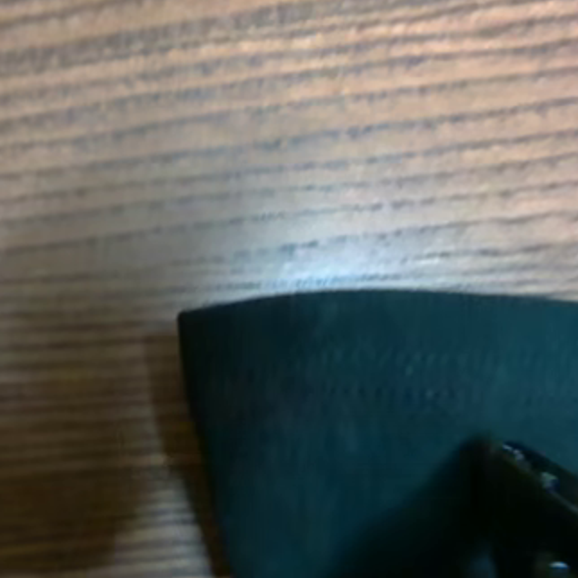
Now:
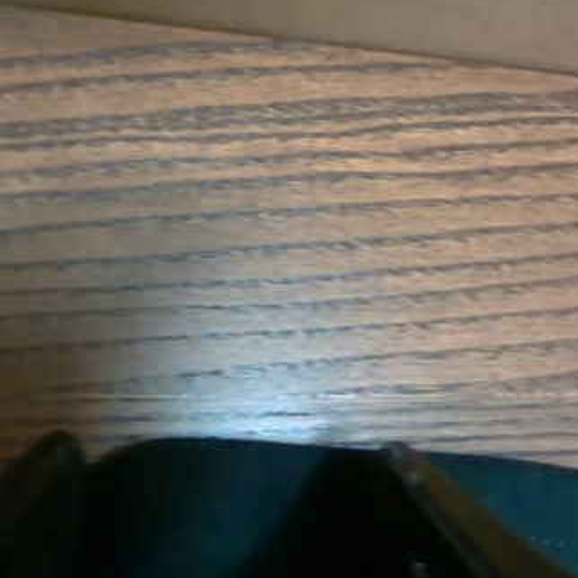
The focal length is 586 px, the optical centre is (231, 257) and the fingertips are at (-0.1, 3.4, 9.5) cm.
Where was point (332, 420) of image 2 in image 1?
[421, 281]
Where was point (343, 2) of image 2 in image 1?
out of view
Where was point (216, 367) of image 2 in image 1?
[313, 238]
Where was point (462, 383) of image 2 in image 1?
[543, 244]
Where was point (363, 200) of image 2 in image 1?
[442, 80]
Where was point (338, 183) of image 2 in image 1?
[416, 66]
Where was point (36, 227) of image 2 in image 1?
[144, 127]
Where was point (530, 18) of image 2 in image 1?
out of view
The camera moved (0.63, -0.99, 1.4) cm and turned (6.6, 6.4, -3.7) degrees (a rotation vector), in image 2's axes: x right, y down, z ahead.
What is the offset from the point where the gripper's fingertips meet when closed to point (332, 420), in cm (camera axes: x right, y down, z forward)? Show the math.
In image 1: (421, 281)
Lens distortion: small
Corrected for the turn = (421, 281) rotated by (-6.6, -6.4, 3.7) degrees = (349, 358)
Shift in y = 358 - 420 = -62 px
Pixels from centre = 358 - 257 = 101 px
Depth = (focal length * move down - pixels from centre * move ahead) / shift = (586 * (-0.99) - 101 * 1.4) / (-62) = (-580.14 - 141.4) / (-62) = -721.54 / (-62) = 11.6 cm
Right of the camera = (x - centre x) * depth / focal length = (332 - 231) * 11.6 / 586 = 2.0 cm
Down from the camera = (y - centre y) * depth / focal length = (420 - 257) * 11.6 / 586 = 3.2 cm
From the fingertips = (right, down, depth) - fingertips = (2.0, 3.2, 11.6) - (-0.1, 3.4, 9.5) = (2.1, -0.2, 2.1) cm
Is that point where the fingertips would close? no
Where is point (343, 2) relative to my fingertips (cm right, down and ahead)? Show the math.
In image 1: out of view, so can't triangulate
Depth by eye ~ 12.7 cm
Right of the camera = (x - centre x) * depth / focal length = (343 - 231) * 12.7 / 586 = 2.4 cm
Down from the camera = (y - centre y) * depth / focal length = (2 - 257) * 12.7 / 586 = -5.5 cm
From the fingertips = (right, down, depth) - fingertips = (2.4, -5.5, 12.7) - (-0.1, 3.4, 9.5) = (2.5, -8.9, 3.2) cm
Is that point where the fingertips would close? no
